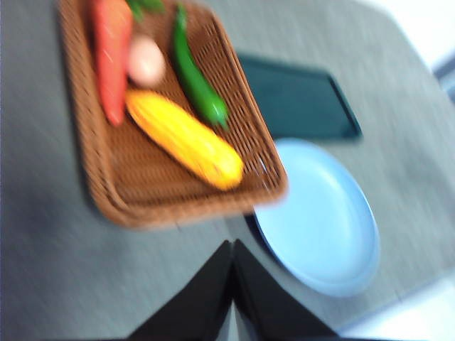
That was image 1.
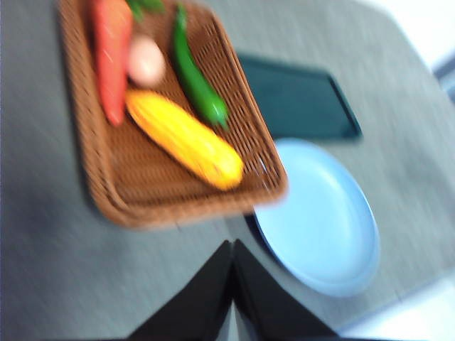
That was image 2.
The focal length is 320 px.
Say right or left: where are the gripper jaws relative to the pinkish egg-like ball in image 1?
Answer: Right
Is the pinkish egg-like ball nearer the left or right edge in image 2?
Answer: Left
